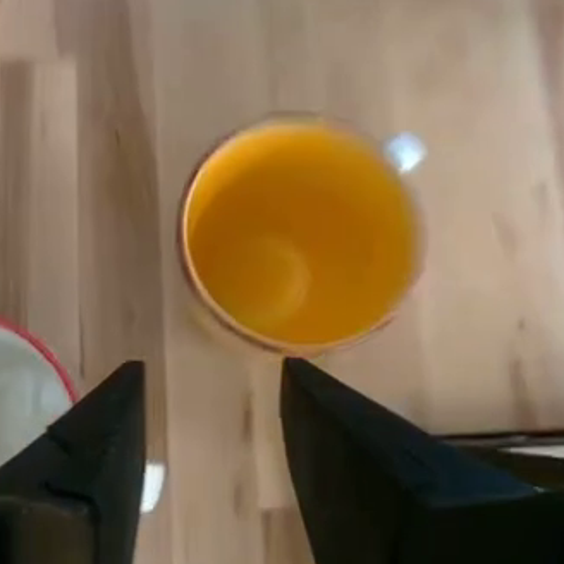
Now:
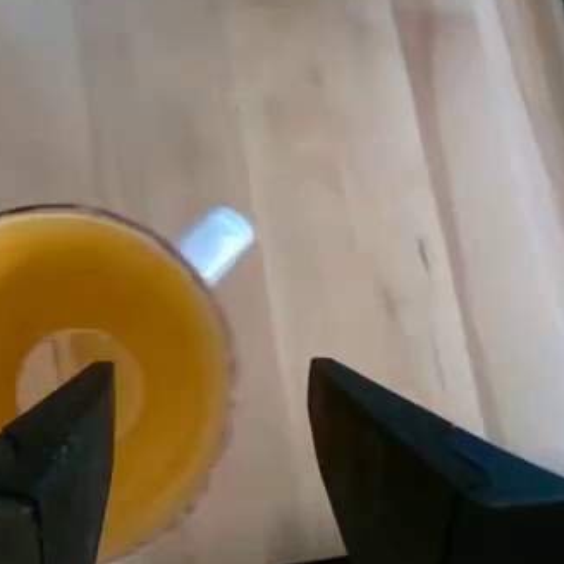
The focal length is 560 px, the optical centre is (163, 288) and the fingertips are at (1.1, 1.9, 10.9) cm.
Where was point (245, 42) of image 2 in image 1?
[398, 21]
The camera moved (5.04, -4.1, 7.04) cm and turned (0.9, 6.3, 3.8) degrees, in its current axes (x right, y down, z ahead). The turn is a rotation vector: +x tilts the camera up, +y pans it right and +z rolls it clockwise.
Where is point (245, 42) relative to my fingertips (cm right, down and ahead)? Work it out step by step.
Match in image 1: (398, 21)
Lens distortion: small
Without the rotation = (398, 21) rotated by (-0.9, -6.3, -3.8) degrees = (310, 29)
Shift in x = 310 - 245 = 65 px
Pixels from centre = 310 - 163 = 147 px
Depth = (focal length * move right - pixels from centre * move ahead) / shift = (560 * 5.04 - 147 * 7.04) / 65 = (2822.4 - 1034.88) / 65 = 1787.52 / 65 = 27.5 cm
Right of the camera = (x - centre x) * depth / focal length = (245 - 163) * 27.5 / 560 = 4.0 cm
Down from the camera = (y - centre y) * depth / focal length = (42 - 288) * 27.5 / 560 = -12.1 cm
Offset = (right, down, depth) - fingertips = (4.0, -12.1, 27.5) - (1.1, 1.9, 10.9) = (2.9, -14.0, 16.6) cm
Between the fingers? no
